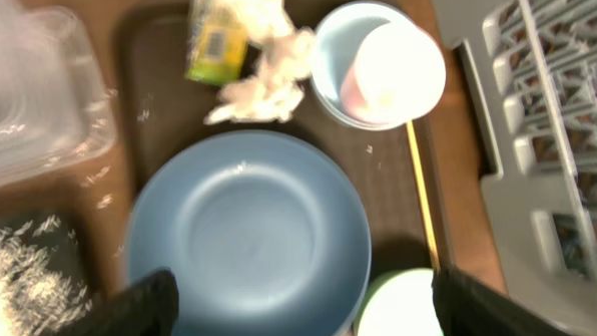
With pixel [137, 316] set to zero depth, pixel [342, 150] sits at 261 millimetres.
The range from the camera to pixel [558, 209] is 275 millimetres.
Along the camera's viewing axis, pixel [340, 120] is 337 millimetres out.
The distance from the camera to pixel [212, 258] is 308 millimetres.
